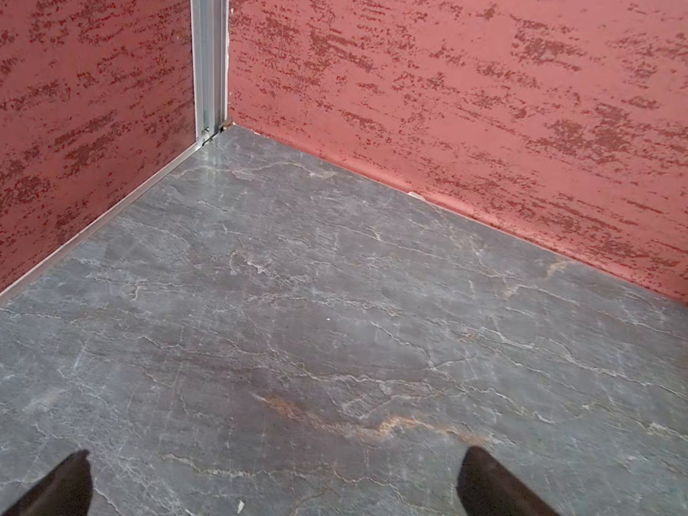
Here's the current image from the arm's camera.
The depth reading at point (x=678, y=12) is 34.7 cm.
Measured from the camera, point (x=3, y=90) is 24.7 cm away.
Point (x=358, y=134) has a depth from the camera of 49.2 cm.
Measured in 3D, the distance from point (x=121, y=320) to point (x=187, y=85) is 33.0 cm.
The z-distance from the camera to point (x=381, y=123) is 47.4 cm.
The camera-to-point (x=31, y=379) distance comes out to 22.7 cm.
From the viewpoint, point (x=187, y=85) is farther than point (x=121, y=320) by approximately 19.5 cm.
